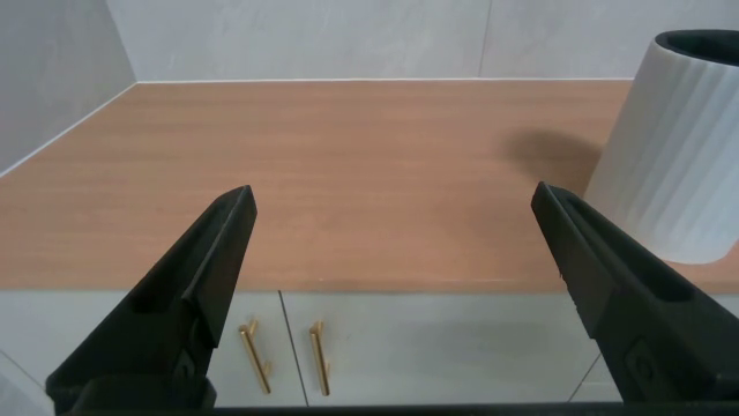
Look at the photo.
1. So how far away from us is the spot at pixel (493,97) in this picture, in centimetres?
77.0
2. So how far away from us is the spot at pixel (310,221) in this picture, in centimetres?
44.9
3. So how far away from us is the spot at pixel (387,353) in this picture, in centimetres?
48.2
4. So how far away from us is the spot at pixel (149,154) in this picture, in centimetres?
57.7
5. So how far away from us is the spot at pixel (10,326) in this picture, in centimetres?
42.9
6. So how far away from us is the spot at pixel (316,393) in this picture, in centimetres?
56.7
